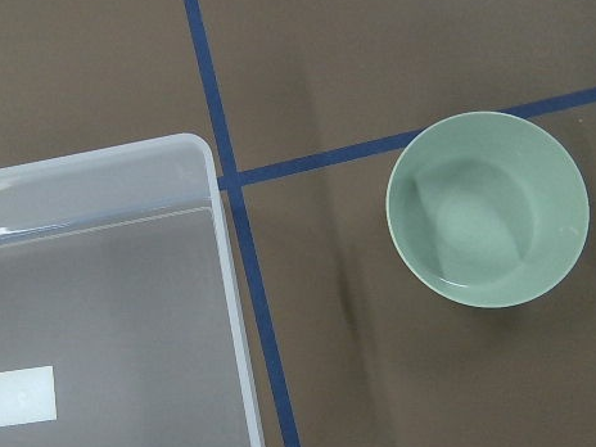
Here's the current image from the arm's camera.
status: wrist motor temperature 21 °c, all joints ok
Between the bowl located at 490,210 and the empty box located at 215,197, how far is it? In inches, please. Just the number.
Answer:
8
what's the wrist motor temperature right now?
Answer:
21 °c
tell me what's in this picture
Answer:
a pale green bowl and a clear plastic bin sit on a brown surface with blue lines crossing it.
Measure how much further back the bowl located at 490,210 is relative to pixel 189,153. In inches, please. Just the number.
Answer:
3
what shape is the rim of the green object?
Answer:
round
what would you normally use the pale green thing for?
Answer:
holding food
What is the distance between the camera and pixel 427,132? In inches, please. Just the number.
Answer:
15
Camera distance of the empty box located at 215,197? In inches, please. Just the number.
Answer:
12
